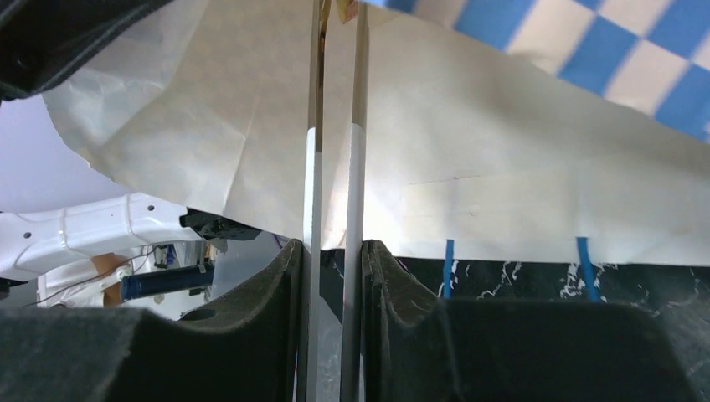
depth reading for the spot at (162, 38) ... 0.173 m
depth reading for the spot at (532, 173) ... 0.214 m
depth reading for the spot at (252, 290) ... 0.091 m
depth reading for the spot at (139, 52) ... 0.172 m
depth reading for the spot at (287, 281) ... 0.099 m
depth reading for the spot at (283, 286) ... 0.095 m
Euclidean distance the spot at (283, 286) to the spot at (252, 290) ... 0.008 m
